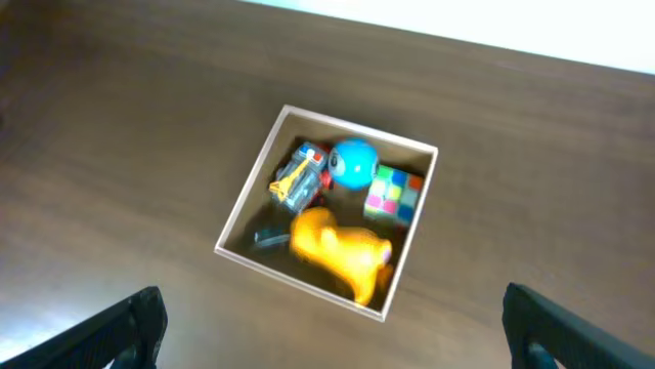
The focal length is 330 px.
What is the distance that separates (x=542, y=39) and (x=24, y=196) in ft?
2.75

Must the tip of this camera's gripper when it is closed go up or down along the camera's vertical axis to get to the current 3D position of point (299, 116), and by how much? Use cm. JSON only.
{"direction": "up", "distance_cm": 11.7}

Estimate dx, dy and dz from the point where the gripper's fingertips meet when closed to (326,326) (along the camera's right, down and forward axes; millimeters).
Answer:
(3, 140, 311)

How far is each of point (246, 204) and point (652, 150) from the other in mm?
532

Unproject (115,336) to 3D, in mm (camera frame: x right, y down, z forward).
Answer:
(-48, 35, 76)

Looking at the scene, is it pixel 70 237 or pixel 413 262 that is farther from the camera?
pixel 70 237

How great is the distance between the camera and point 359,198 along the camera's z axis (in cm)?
45.8

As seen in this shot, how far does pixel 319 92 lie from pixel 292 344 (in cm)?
36.6

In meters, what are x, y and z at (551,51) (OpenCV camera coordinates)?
(0.347, -0.201, 0.504)

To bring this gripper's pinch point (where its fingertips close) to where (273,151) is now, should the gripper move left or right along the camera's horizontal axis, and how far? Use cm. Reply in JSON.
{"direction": "left", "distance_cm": 6.1}

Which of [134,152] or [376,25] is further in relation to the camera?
[376,25]

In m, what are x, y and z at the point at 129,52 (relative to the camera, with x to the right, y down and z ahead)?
(-0.363, -0.243, 0.612)

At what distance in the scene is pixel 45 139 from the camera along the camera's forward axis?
0.56 metres

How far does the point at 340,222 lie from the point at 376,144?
0.12m

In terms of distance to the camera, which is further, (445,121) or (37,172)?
(37,172)

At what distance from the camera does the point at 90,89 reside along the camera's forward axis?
0.59m

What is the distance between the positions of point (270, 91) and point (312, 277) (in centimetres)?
30.2

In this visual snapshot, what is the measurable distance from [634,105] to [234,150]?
0.58 meters

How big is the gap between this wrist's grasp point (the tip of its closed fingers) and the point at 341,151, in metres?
0.29

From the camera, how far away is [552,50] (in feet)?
1.65

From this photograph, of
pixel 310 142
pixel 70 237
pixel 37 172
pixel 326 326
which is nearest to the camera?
pixel 326 326

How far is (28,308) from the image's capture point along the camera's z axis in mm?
457

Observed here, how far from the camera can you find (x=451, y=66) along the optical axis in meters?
0.52

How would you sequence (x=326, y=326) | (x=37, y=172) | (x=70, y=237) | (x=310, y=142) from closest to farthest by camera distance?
(x=326, y=326) < (x=310, y=142) < (x=70, y=237) < (x=37, y=172)

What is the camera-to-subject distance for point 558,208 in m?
0.42

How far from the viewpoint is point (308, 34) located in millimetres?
578

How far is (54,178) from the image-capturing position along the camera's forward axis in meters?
0.53
